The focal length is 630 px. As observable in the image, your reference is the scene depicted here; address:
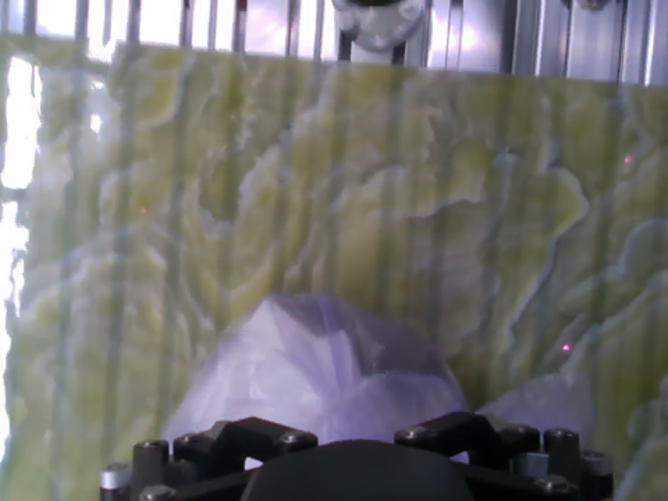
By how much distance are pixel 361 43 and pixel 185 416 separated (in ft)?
0.958

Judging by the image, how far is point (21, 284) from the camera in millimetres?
495

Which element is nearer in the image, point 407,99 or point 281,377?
point 281,377

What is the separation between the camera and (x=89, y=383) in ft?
1.619

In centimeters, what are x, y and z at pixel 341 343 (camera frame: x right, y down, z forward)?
(0.5, 6.1, 41.4)

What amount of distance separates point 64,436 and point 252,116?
284 millimetres

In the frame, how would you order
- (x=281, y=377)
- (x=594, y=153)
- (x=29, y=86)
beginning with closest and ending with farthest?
1. (x=281, y=377)
2. (x=594, y=153)
3. (x=29, y=86)

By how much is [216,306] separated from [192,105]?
0.153 m

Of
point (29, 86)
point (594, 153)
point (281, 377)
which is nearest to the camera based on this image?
point (281, 377)

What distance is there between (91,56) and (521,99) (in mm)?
324

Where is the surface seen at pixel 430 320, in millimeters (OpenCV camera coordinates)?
(73, 53, 471)

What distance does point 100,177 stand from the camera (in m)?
0.487

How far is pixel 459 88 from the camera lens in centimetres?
46.3

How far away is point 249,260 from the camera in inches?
18.89

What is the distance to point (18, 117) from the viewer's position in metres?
0.490

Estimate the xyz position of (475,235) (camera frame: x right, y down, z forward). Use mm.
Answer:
(106, -11, 465)

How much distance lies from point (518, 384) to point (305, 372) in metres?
0.172

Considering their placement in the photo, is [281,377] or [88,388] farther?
[88,388]

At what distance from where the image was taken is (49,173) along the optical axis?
490mm

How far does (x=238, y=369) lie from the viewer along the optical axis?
0.420 metres

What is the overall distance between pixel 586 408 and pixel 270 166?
0.297 m

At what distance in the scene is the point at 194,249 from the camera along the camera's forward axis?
1.584ft
